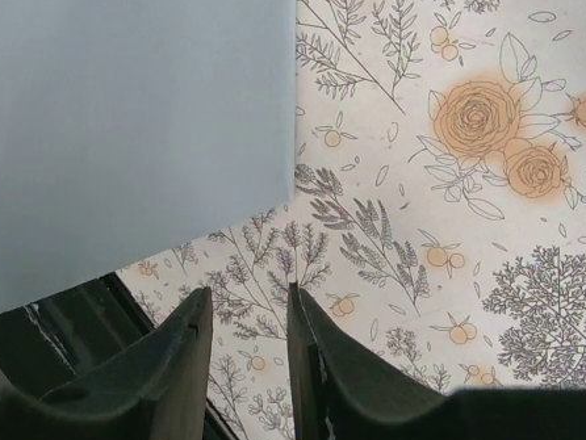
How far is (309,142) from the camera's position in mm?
302

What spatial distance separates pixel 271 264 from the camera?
31.8 cm

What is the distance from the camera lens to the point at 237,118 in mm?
177

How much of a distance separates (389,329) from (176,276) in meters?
0.14

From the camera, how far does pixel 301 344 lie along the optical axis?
106mm

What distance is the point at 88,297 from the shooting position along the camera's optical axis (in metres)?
0.35

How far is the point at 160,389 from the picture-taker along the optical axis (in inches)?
2.96

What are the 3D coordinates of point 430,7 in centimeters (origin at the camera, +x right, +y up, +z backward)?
(7.2, 11.2, -28.0)

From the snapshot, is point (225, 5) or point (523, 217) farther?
point (523, 217)

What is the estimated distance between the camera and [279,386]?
329 mm

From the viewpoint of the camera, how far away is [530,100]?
0.28 meters

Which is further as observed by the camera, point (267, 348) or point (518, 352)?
point (267, 348)

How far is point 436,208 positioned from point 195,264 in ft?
0.49

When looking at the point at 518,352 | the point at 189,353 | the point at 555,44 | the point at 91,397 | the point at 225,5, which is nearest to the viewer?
the point at 91,397

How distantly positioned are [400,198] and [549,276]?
0.295ft

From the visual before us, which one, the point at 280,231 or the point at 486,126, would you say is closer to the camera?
the point at 486,126

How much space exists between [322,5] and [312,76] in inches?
1.51

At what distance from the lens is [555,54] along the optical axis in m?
0.27

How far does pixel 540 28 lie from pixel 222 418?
296 mm

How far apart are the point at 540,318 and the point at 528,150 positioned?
92mm

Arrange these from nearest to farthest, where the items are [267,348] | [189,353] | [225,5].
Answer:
[189,353] < [225,5] < [267,348]

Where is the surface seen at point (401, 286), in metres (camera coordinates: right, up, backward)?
(0.063, -0.039, -0.305)

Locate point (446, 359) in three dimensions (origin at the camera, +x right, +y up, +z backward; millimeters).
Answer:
(89, -81, -306)
